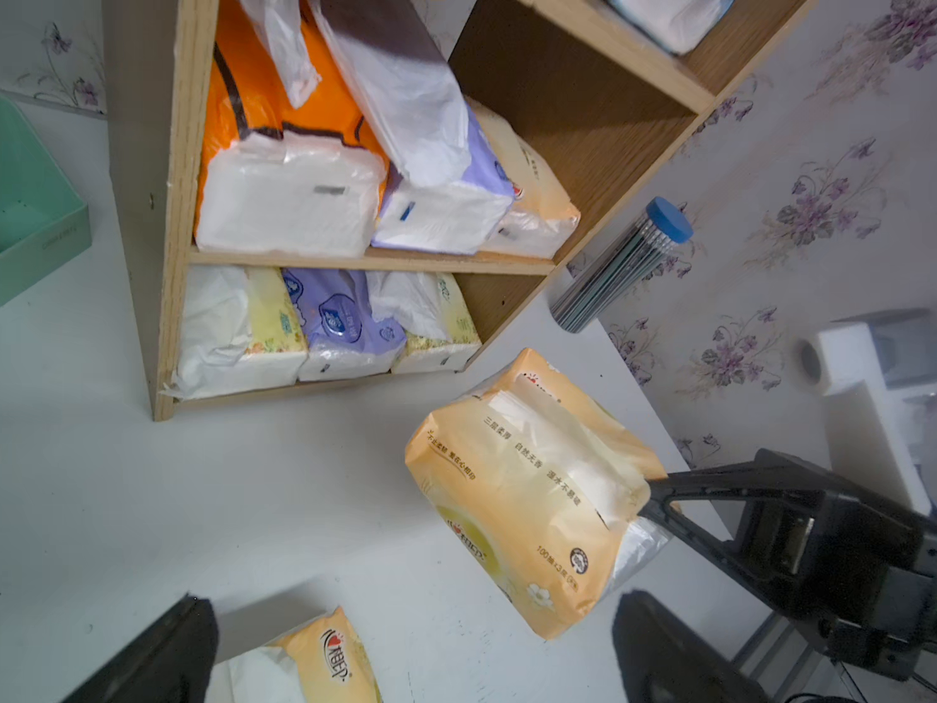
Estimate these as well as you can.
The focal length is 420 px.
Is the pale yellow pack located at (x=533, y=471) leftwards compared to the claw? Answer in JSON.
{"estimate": false}
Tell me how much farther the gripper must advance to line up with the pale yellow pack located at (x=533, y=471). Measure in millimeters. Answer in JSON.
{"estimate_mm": 112}
